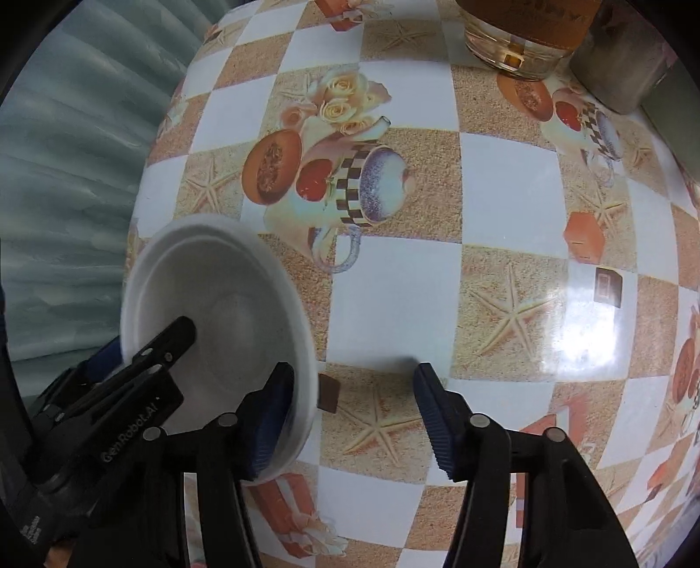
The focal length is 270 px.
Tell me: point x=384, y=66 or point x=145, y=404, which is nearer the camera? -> Point x=145, y=404
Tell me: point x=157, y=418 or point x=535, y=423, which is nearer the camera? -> Point x=157, y=418
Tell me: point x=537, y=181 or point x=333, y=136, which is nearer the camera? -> Point x=537, y=181
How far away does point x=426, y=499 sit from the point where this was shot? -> 12.4 centimeters
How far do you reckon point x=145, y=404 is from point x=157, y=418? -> 1.0 centimeters
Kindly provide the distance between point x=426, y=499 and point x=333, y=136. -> 22.0 centimeters
